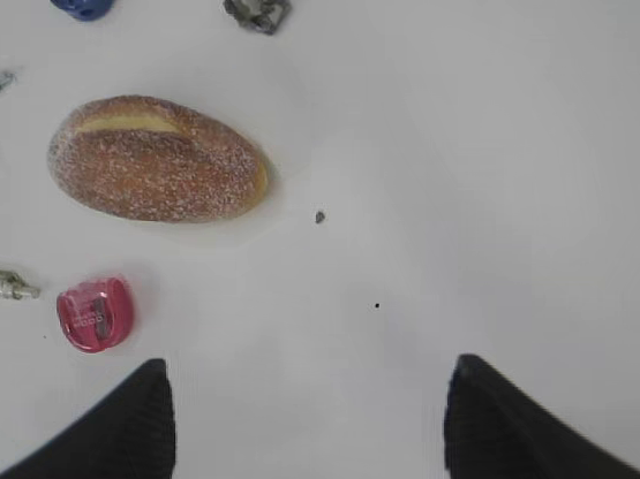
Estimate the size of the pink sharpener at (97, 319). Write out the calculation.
Real size ~ 3.9 cm
Opposite edges: (88, 281), (105, 347)
Size in the image = sqrt((105 - 88)**2 + (347 - 281)**2) = 68 px
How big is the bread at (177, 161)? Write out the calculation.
Real size ~ 11.1 cm
Opposite edges: (50, 149), (265, 170)
Size in the image = sqrt((265 - 50)**2 + (170 - 149)**2) = 216 px
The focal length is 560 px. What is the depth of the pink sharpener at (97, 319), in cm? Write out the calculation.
Depth = focal length * real size / size in the image = 560 * 3.9 / 68 = 32.1 cm
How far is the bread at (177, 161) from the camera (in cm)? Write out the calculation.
Depth = focal length * real size / size in the image = 560 * 11.1 / 216 = 28.8 cm
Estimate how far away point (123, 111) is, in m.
0.27
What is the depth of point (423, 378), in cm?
30.8
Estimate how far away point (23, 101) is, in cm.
34.2
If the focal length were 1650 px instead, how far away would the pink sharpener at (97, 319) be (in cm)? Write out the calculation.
Depth = focal length * real size / size in the image = 1650 * 3.9 / 68 = 94.6 cm
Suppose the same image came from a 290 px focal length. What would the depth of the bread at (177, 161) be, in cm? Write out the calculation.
Depth = focal length * real size / size in the image = 290 * 11.1 / 216 = 14.9 cm
